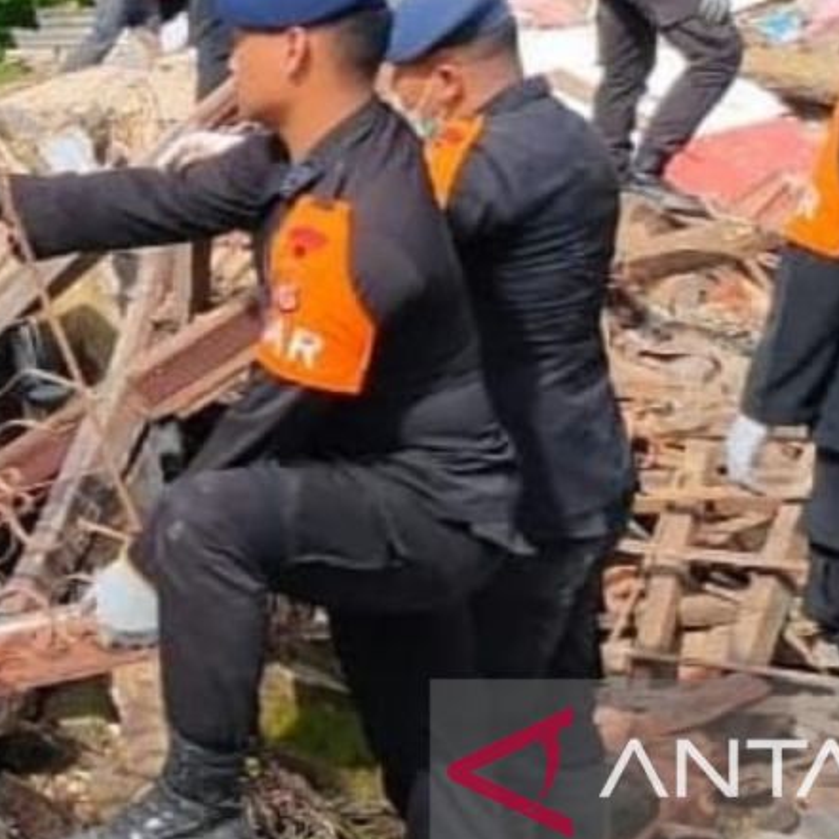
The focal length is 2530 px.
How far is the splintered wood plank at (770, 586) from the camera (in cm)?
528.5
